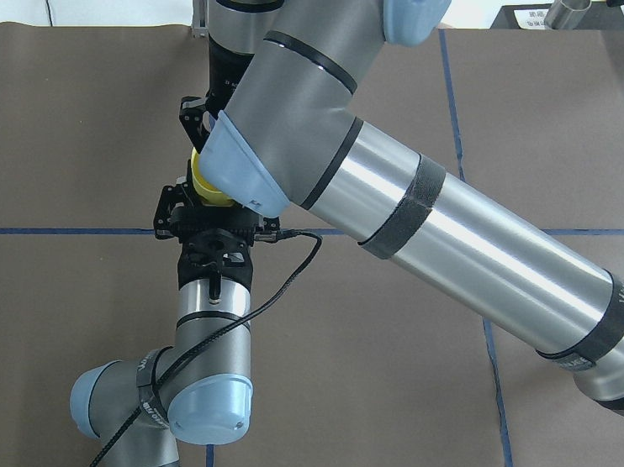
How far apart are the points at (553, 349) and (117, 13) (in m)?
1.09
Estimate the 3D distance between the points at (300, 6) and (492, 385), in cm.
62.2
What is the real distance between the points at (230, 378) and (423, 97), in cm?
69.8
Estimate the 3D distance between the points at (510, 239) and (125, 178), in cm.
65.2
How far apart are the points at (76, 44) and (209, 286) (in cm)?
66.9
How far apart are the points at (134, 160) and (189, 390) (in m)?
0.53
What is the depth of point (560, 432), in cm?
79.6
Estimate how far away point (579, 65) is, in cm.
102.3
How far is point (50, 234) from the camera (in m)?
0.90
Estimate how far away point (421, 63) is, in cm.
101.9
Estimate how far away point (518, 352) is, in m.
0.83
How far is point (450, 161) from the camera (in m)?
0.94
